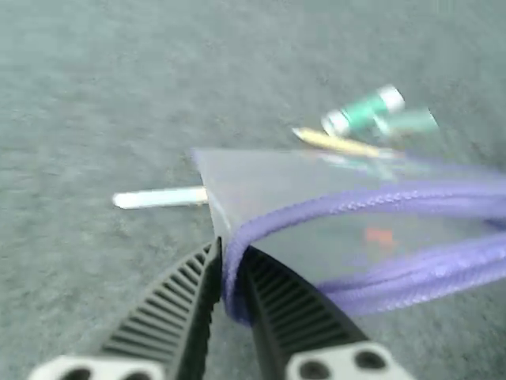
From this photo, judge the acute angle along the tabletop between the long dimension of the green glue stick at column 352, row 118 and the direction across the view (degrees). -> 31°
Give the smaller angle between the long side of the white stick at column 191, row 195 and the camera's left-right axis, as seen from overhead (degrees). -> 7°
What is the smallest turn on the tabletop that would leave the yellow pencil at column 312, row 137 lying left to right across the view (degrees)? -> 14°
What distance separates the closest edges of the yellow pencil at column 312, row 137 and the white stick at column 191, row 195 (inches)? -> 4.1 in
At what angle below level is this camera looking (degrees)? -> 63°
